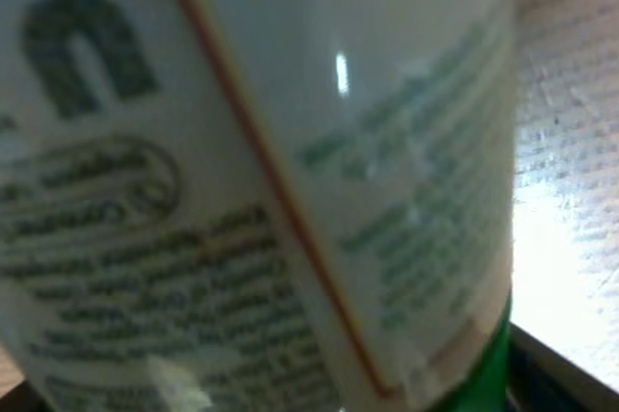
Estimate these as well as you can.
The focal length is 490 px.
gripper has to go left to reach the label?

Yes.

How far up or down in the gripper frame must the TCP shift to be aligned with the label, in cm? Use signs: + is down.

-5.8

